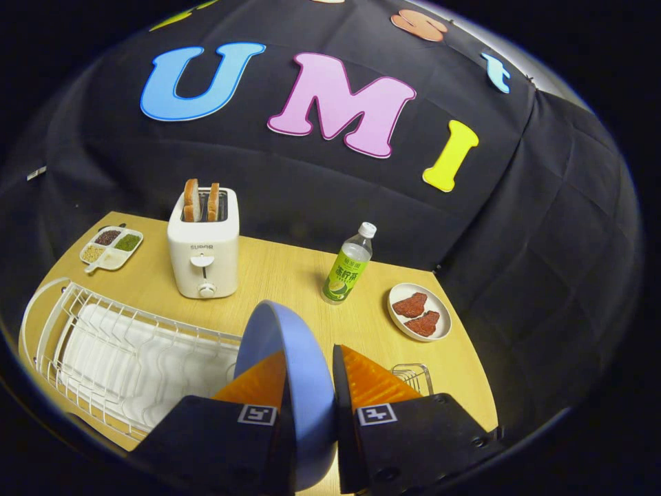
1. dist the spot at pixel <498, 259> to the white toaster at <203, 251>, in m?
0.992
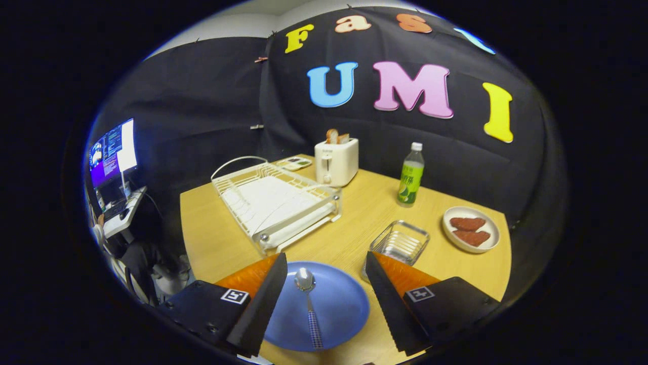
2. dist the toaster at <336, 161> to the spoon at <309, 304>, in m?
0.461
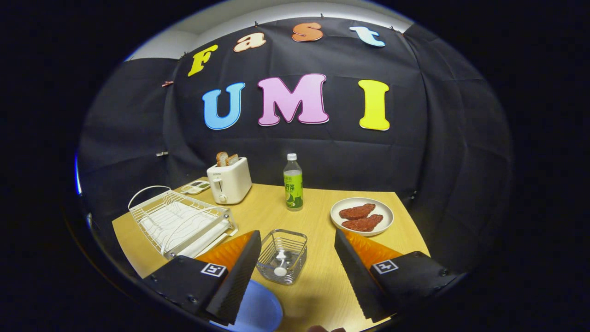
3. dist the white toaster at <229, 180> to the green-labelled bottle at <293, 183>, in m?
0.238
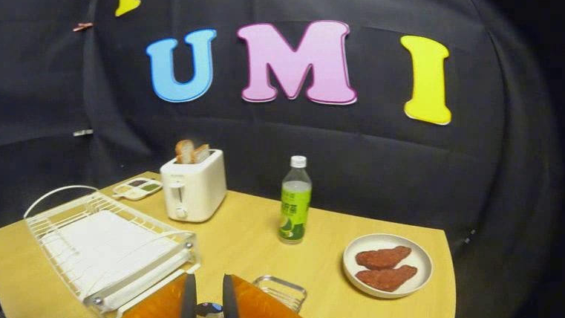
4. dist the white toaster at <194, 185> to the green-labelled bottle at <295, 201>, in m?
0.238
